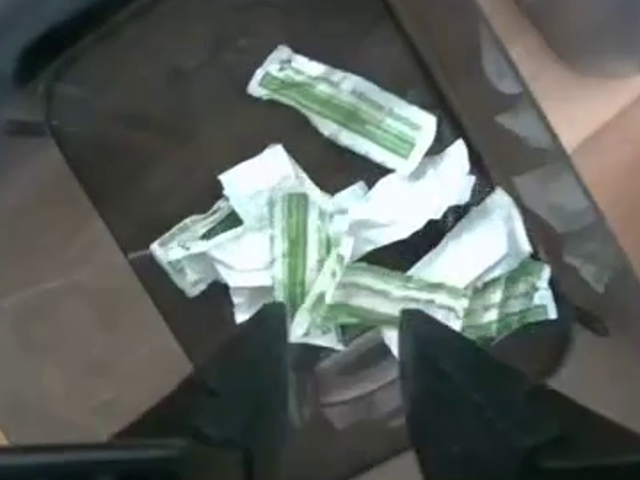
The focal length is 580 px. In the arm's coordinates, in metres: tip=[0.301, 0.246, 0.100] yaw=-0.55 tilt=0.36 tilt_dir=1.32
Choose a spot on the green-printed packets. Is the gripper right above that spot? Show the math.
Green-printed packets: pixel (344, 253)
Where the gripper would land: (355, 290)
Error right in the image ~ -0.003 m
Error up in the image ~ 0.012 m
Image right, in the arm's axes = (cos(yaw), sin(yaw)) = (cos(-0.55), sin(-0.55)) = (0.853, -0.523)
Image up, in the arm's axes = (-sin(yaw), cos(yaw)) = (0.523, 0.853)
Move = error right * image right + error up * image up = -0.003 * (0.853, -0.523) + 0.012 * (0.523, 0.853) = (0.004, 0.012) m
Goal = tip + move = (0.301, 0.246) + (0.004, 0.012) = (0.305, 0.258) m
Length of the move = sqrt(0.004**2 + 0.012**2) = 0.013 m
Lined up (within 0.02 m)? 0.013 < 0.02, so yes
